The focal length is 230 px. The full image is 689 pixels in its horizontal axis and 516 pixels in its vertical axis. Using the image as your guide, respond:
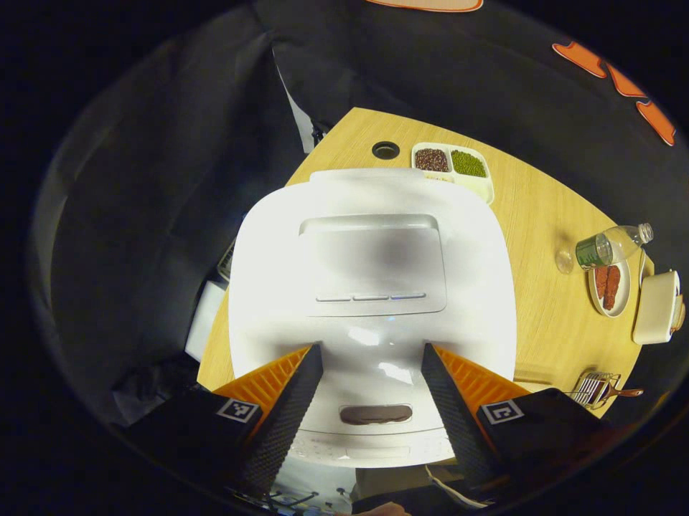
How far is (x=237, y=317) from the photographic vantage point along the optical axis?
16.2 cm

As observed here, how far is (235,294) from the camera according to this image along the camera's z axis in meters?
0.168

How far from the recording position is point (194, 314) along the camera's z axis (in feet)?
2.575

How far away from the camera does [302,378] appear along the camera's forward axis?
11.0 cm

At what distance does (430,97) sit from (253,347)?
644 mm

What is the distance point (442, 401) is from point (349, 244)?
0.137m

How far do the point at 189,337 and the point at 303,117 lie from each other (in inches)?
45.65

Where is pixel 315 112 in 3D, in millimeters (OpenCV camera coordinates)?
(-137, -653, 734)

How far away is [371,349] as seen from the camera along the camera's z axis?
0.148 m

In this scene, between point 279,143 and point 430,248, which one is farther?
point 279,143

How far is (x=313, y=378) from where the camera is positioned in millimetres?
129

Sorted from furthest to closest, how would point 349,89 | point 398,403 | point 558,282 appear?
point 349,89, point 558,282, point 398,403

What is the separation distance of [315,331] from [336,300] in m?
0.030

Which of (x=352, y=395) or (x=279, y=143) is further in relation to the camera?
(x=279, y=143)

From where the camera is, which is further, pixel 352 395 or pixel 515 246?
pixel 515 246

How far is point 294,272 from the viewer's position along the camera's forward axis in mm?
171

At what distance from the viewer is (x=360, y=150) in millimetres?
444

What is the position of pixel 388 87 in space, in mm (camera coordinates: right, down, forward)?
(98, -525, 449)

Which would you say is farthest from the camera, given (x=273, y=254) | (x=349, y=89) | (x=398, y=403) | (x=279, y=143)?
(x=279, y=143)

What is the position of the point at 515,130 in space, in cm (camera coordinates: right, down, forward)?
(37.5, -34.0, 33.4)

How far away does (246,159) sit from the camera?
0.733 meters

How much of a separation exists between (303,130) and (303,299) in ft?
3.464

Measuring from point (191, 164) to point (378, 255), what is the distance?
0.649 meters
